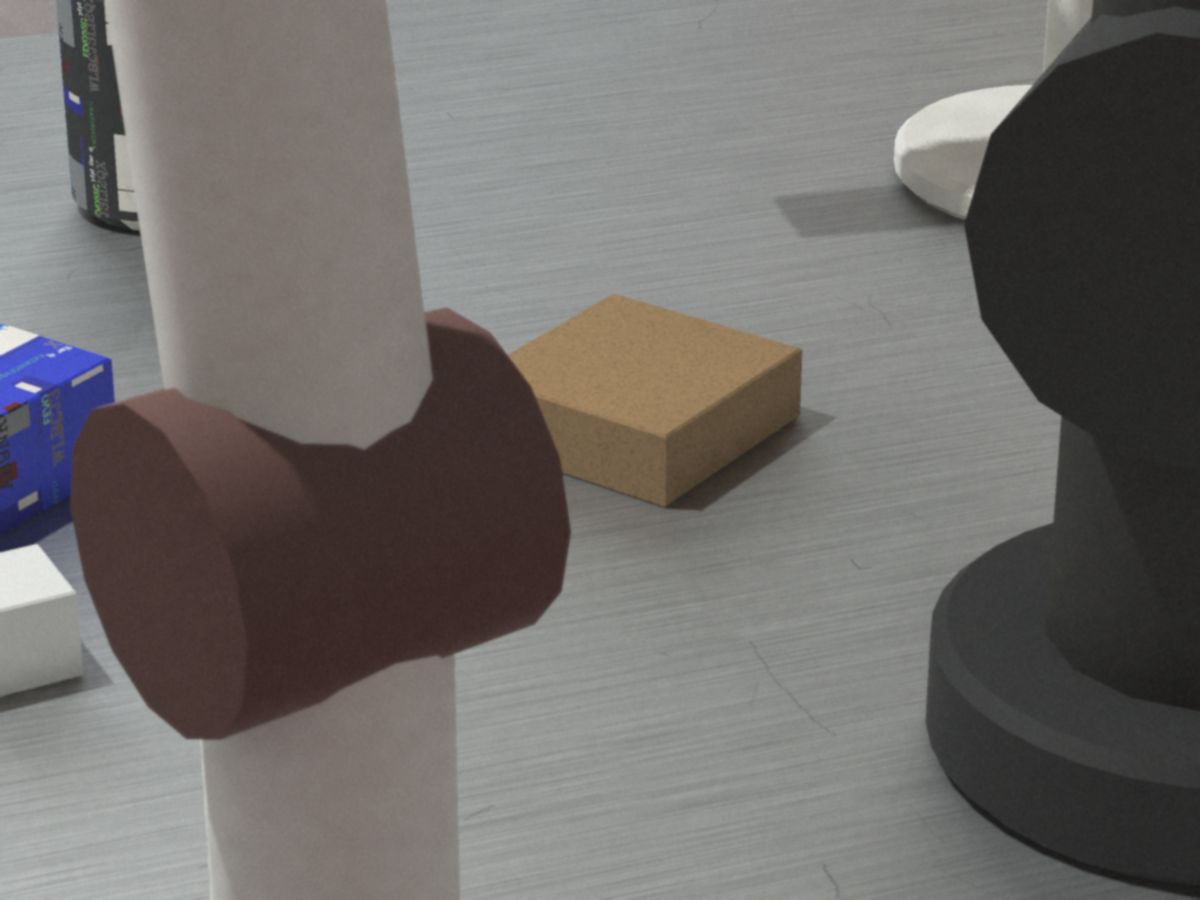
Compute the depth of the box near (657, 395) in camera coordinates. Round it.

0.98 m

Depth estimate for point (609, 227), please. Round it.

1.16 m

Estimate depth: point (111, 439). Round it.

0.57 m

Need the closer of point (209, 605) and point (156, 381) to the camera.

Point (209, 605)

